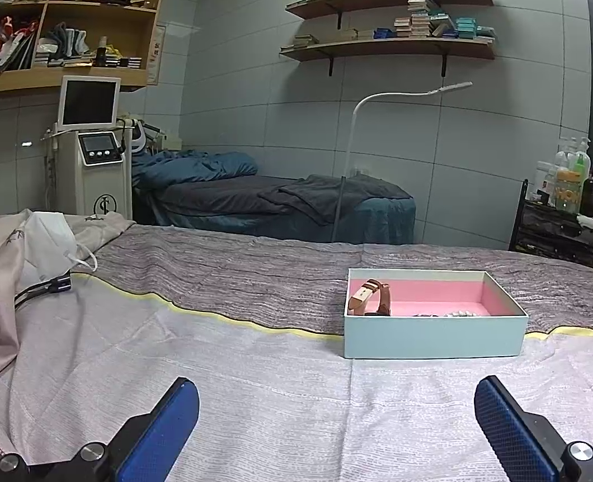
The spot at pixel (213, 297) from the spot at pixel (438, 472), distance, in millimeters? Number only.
370
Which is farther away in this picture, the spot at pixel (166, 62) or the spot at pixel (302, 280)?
spot at pixel (166, 62)
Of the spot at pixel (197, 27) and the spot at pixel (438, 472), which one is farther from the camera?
spot at pixel (197, 27)
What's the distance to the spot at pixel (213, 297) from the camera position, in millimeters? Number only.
472
